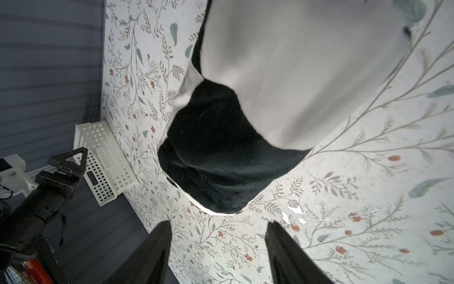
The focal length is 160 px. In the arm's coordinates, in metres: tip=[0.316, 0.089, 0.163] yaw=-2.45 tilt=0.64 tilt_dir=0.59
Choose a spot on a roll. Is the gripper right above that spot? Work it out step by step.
Roll: pixel (221, 160)
Going straight down, the gripper lands at: (267, 174)
Offset right in the picture ≈ -0.043 m
Offset up in the picture ≈ 0.004 m
Picture right, in the arm's axes = (cos(yaw), sin(yaw)) = (cos(-2.45), sin(-2.45)) = (-0.770, -0.638)
Picture up, in the arm's axes = (-sin(yaw), cos(yaw)) = (0.638, -0.770)
Move = offset right × picture right + offset up × picture up = -0.043 × (-0.770, -0.638) + 0.004 × (0.638, -0.770) = (0.036, 0.024) m
Target = tip + move = (0.316, 0.089) + (0.036, 0.024) = (0.352, 0.113) m
Length of the move = √(0.036² + 0.024²) = 0.043 m
Lined up (within 0.02 m)? 0.043 ≥ 0.02, so no
